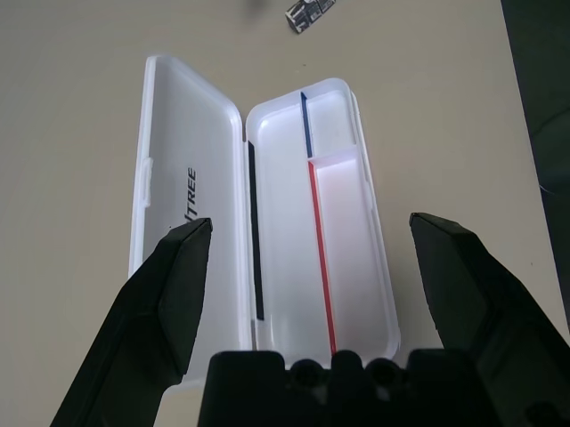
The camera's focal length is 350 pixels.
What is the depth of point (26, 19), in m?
0.557
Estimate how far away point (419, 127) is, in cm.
23.5
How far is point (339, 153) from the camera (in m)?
0.245
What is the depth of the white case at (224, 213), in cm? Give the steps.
Real size ≈ 14.7 cm
Edge pixels: (132, 226), (374, 194)
Size in the image = √((374 − 132)² + (226 − 194)²) = 244 px
Depth = focal length × real size / size in the image = 350 × 14.7 / 244 = 21.1 cm
